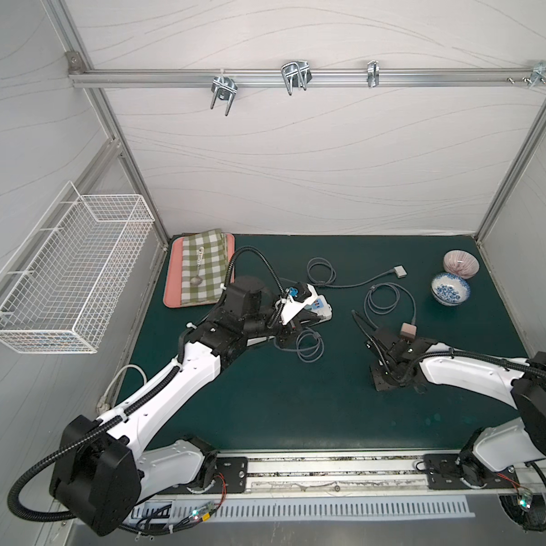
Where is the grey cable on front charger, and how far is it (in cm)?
(310, 343), 95.6 cm
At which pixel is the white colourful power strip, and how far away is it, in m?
(321, 306), 1.015 m
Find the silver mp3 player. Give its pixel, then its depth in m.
(401, 272), 1.118 m
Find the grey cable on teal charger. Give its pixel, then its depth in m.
(321, 271), 1.117 m
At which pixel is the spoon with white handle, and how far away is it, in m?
(197, 280), 1.092 m
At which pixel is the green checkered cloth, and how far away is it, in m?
(203, 270), 1.133 m
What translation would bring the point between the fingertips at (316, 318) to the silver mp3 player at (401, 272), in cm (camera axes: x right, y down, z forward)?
28.9, -9.9, 36.2
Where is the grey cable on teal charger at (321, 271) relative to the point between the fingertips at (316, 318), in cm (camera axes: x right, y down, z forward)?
2.2, -10.1, 36.1
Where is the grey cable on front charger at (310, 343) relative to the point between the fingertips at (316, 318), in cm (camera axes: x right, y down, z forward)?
-1.6, 10.2, 19.9
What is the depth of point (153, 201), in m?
1.129
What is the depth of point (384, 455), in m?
0.786
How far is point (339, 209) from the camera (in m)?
1.197
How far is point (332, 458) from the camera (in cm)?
78.6
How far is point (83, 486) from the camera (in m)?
0.413
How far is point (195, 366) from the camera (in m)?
0.522
